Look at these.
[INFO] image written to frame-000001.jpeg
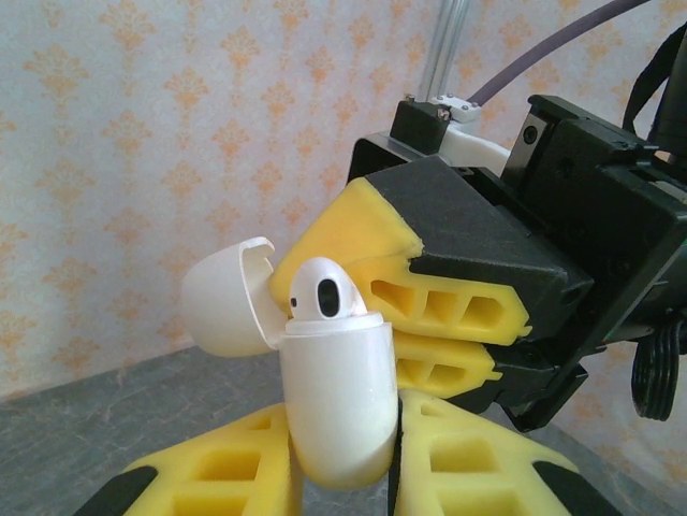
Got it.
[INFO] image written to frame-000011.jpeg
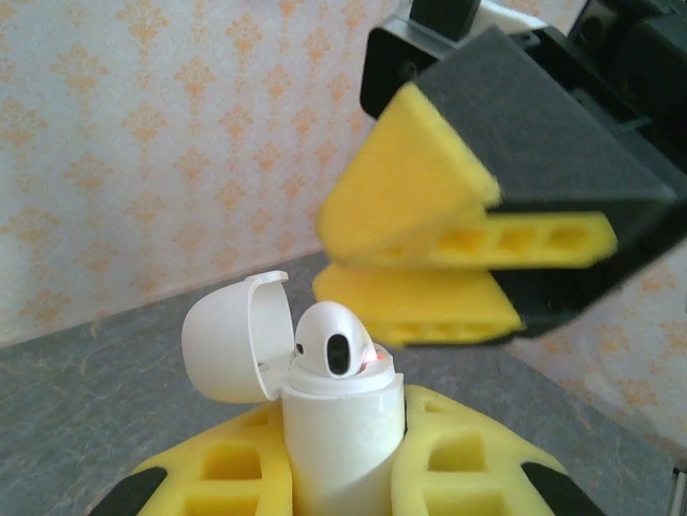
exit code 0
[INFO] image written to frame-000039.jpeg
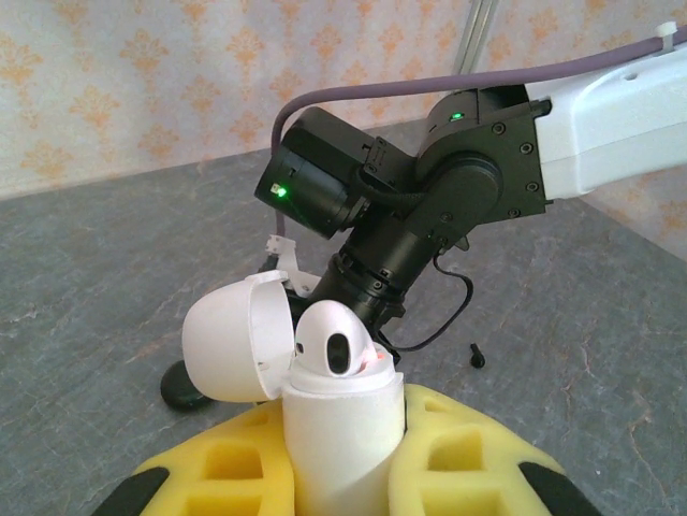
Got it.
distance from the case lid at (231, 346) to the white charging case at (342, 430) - 2.1 centimetres.
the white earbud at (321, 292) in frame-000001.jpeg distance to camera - 7.0 centimetres.
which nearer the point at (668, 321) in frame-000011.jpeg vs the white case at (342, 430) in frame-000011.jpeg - The white case at (342, 430) in frame-000011.jpeg.
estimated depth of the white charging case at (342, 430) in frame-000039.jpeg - 6.2 centimetres.
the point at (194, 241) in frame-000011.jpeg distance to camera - 70.8 centimetres.
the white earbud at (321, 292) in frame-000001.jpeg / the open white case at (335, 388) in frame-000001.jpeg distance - 1.5 centimetres.
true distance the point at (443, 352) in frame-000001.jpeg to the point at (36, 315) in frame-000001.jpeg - 59.5 centimetres.
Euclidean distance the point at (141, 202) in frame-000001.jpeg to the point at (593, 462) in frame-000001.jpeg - 78.0 centimetres.
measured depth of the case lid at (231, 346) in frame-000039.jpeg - 6.4 centimetres.
